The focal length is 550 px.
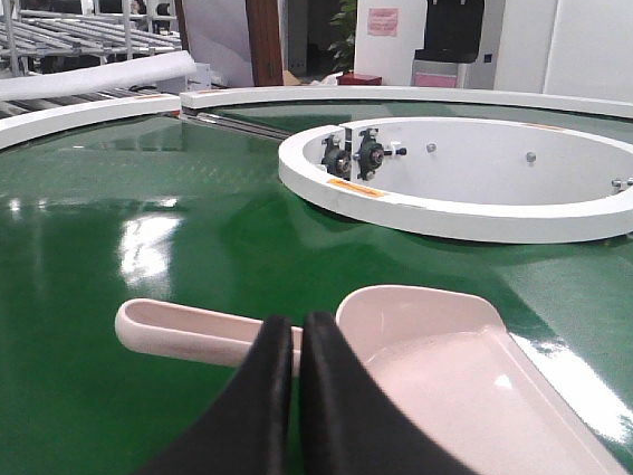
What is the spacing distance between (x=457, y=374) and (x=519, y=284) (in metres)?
0.182

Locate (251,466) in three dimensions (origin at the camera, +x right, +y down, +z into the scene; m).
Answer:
(-0.008, 0.029, 0.072)

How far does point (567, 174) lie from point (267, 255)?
0.712 metres

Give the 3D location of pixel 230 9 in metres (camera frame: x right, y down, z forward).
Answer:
(-0.312, -0.827, 1.960)

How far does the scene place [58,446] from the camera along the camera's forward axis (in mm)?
329

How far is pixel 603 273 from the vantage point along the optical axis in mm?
573

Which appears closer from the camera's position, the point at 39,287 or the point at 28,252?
the point at 39,287

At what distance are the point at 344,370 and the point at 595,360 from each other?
15.64 inches

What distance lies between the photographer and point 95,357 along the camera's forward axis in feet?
1.347

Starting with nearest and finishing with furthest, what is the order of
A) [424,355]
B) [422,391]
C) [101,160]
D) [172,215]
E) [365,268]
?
[422,391] → [424,355] → [365,268] → [172,215] → [101,160]

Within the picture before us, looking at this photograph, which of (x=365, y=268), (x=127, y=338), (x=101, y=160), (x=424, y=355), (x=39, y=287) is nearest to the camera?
(x=127, y=338)

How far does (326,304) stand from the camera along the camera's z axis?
0.497m

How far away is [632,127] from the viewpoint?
1364 mm

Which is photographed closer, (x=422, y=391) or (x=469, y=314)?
(x=422, y=391)

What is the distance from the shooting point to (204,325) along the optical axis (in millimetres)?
305

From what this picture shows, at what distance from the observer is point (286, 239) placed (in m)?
0.630

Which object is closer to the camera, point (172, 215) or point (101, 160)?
point (172, 215)

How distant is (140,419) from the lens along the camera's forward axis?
1.157 ft

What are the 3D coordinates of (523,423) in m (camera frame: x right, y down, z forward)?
(0.130, 0.117, 0.361)

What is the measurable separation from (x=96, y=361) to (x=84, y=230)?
10.45 inches

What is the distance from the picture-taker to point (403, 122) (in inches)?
45.19

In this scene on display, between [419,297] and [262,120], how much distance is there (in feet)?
3.222

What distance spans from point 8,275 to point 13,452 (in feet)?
0.813
